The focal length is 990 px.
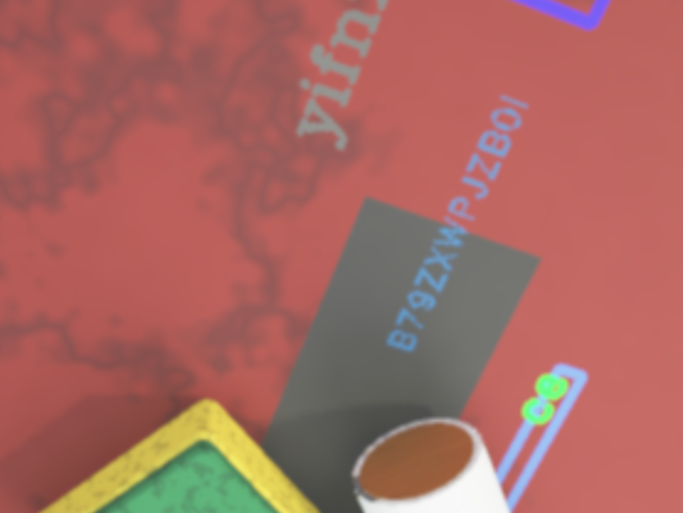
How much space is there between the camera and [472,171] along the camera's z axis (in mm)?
232

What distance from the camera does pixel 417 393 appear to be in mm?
253

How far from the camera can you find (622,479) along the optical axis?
268mm

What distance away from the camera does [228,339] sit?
0.243m

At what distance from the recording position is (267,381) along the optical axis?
248 millimetres

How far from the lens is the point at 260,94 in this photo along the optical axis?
8.74 inches

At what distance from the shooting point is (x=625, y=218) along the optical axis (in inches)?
9.43
